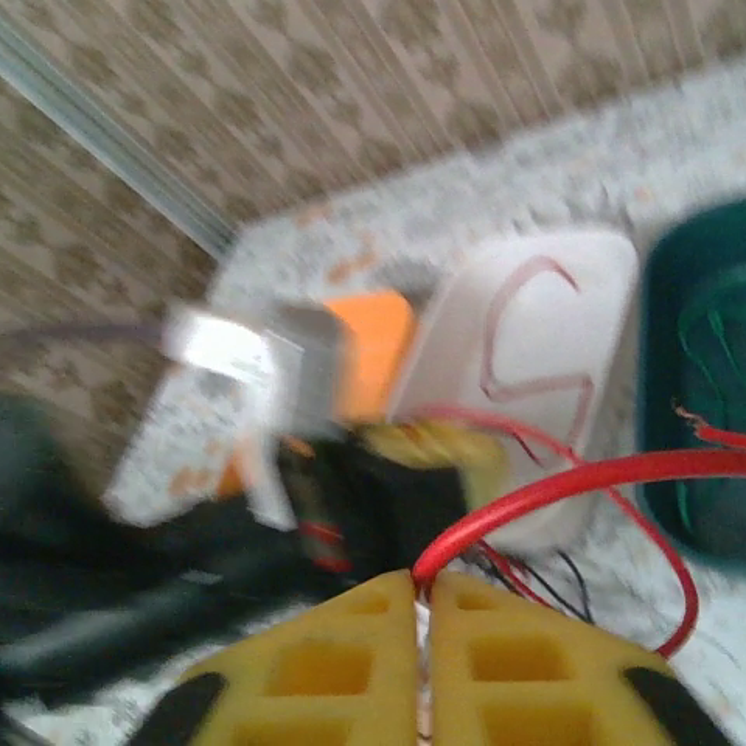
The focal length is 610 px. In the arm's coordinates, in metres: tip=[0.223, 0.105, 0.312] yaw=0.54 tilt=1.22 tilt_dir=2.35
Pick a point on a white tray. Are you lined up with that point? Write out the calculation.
White tray: pixel (449, 358)
Going straight down, the gripper lands: below the image
Error right in the image ~ -0.126 m
Error up in the image ~ 0.303 m
Image right, in the arm's axes = (cos(yaw), sin(yaw)) = (cos(0.54), sin(0.54)) = (0.858, 0.514)
Image up, in the arm's axes = (-sin(yaw), cos(yaw)) = (-0.514, 0.858)
Move = error right * image right + error up * image up = -0.126 * (0.858, 0.514) + 0.303 * (-0.514, 0.858) = (-0.264, 0.195) m
Target = tip + move = (0.223, 0.105) + (-0.264, 0.195) = (-0.041, 0.300) m
Distance to move = sqrt((-0.264)**2 + 0.195**2) = 0.328 m
Lined up (within 0.02 m)? 0.328 >= 0.02, so no
